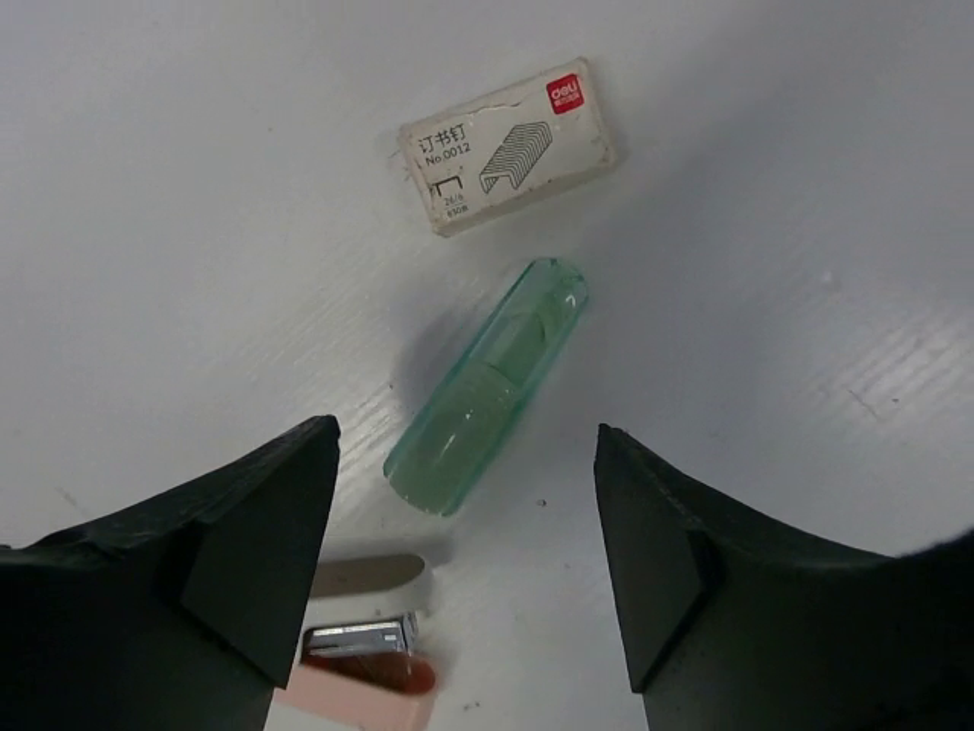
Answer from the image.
* **the green tube near [487, 390] length:** 85 mm
* **the staple box near [510, 145] grip opening:** 30 mm
* **the staple box near [510, 145] z distance from camera:** 160 mm
* **the staple box near [510, 145] measured length:** 52 mm
* **the green tube near [487, 390] est. width:** 25 mm
